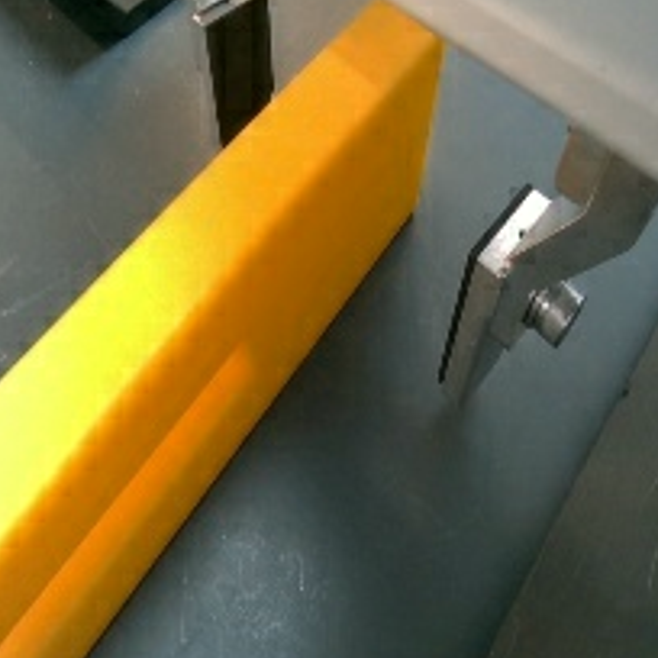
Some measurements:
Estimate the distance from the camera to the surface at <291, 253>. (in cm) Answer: 11
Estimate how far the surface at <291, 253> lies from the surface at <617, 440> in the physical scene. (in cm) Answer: 9
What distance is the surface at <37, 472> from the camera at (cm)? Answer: 8
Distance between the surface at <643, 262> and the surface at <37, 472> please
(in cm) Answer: 17
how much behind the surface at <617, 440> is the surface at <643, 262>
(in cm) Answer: 4
